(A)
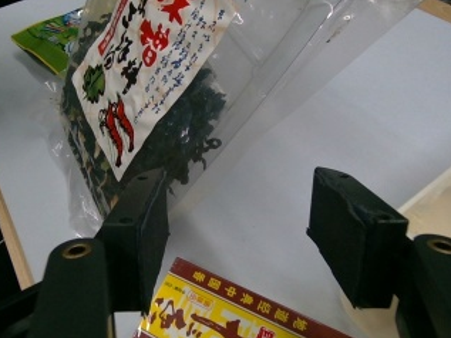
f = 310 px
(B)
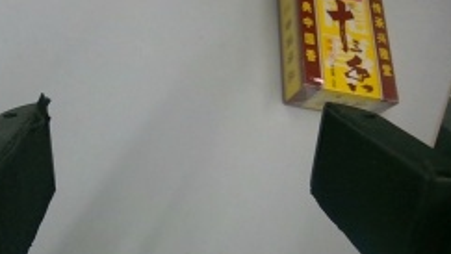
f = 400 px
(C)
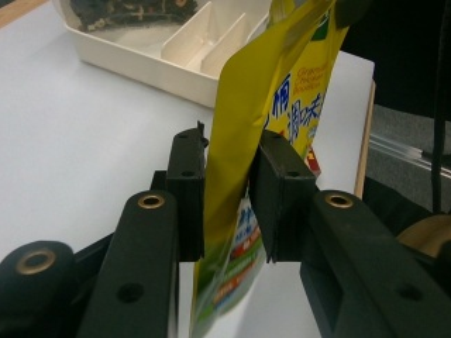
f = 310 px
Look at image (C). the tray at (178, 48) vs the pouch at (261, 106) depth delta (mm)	272
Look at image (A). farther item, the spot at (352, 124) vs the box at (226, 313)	spot at (352, 124)
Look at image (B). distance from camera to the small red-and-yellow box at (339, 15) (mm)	252
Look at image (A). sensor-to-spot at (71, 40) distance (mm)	344
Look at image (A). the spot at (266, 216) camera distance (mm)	243
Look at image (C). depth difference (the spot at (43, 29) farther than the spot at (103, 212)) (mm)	155
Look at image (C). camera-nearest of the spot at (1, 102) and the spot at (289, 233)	spot at (289, 233)
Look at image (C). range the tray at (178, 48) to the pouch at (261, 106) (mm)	307
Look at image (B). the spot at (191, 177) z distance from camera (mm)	204
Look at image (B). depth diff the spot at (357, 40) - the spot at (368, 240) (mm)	157
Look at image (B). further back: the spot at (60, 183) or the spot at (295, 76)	spot at (295, 76)
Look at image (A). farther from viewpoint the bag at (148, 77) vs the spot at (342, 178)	bag at (148, 77)
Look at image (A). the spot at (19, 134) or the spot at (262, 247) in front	spot at (262, 247)
